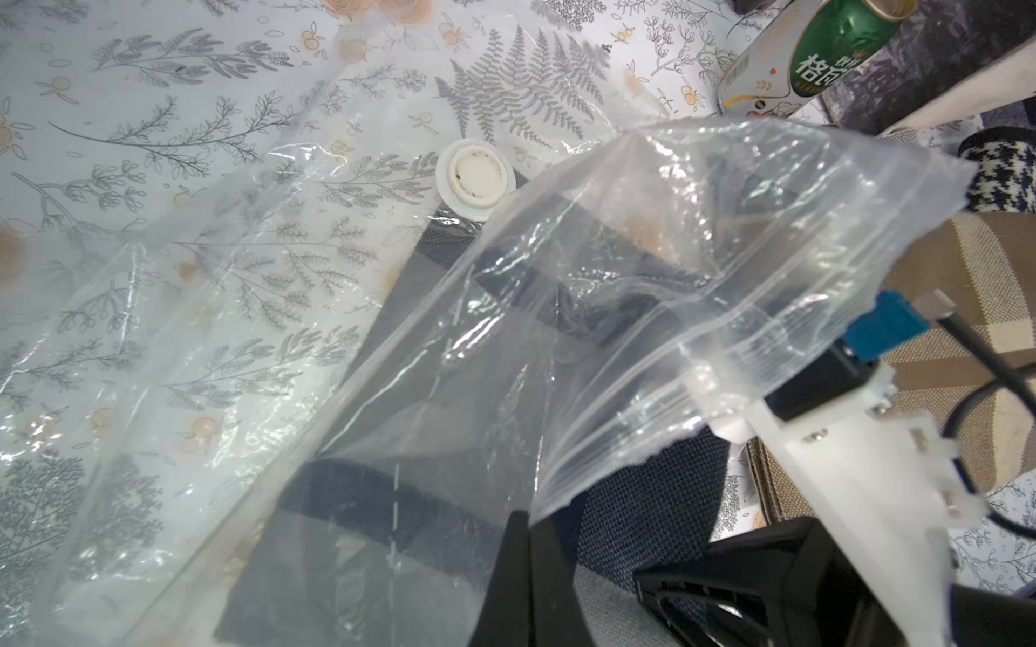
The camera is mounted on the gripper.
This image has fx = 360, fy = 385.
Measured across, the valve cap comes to 2 in.
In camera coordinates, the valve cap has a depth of 11 in.
